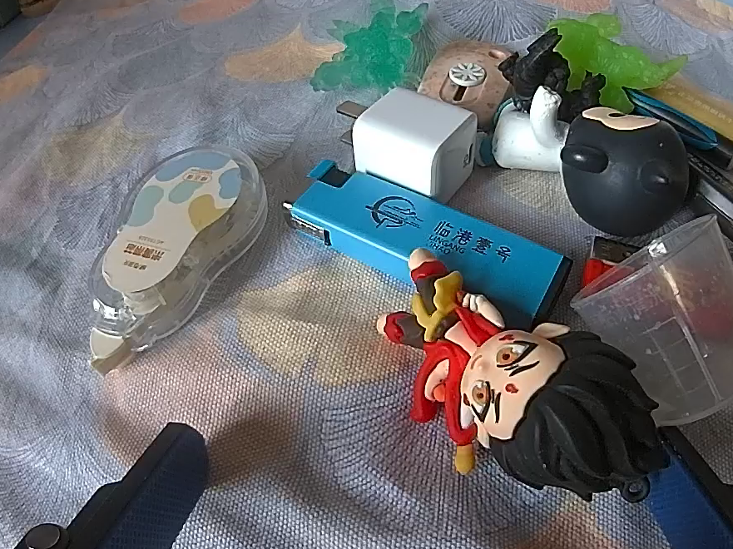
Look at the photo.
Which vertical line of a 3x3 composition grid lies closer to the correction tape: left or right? left
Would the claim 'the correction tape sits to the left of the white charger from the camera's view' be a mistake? no
